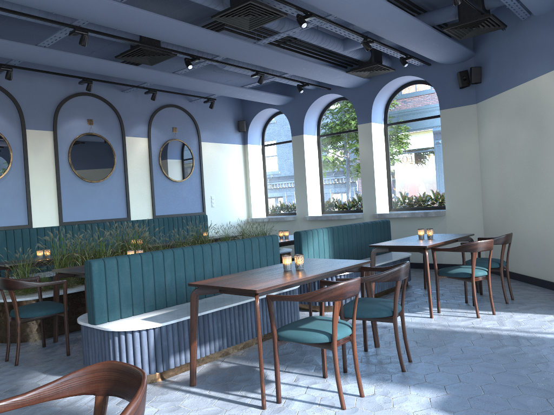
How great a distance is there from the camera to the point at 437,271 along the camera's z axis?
519cm

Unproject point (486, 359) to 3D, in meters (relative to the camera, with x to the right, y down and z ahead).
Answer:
(1.61, 1.17, 3.68)

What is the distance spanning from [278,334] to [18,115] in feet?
20.4

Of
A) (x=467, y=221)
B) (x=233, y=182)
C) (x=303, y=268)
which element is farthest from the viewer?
(x=233, y=182)

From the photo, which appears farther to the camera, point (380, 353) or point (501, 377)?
point (380, 353)

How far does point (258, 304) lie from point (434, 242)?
2.89m

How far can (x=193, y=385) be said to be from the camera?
3.50 metres

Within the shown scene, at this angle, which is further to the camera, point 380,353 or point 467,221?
point 467,221

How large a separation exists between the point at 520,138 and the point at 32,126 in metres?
7.20

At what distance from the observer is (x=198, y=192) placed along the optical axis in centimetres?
996

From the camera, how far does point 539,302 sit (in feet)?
17.6

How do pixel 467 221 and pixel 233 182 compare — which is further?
pixel 233 182

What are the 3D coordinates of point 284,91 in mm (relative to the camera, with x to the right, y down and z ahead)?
(167, -2475, 10186)

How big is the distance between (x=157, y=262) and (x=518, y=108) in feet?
17.2

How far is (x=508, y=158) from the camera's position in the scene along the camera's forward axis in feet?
22.4

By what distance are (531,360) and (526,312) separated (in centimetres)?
154

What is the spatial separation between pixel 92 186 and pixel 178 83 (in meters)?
2.30

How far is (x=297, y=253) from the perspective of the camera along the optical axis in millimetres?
5680

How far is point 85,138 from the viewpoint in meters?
8.14

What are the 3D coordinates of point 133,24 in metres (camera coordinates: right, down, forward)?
(-1.59, -2.04, 5.34)

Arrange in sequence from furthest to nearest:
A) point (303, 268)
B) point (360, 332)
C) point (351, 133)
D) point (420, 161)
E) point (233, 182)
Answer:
1. point (233, 182)
2. point (351, 133)
3. point (420, 161)
4. point (360, 332)
5. point (303, 268)

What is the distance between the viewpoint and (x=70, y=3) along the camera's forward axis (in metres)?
4.73

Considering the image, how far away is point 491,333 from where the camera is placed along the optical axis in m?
4.34
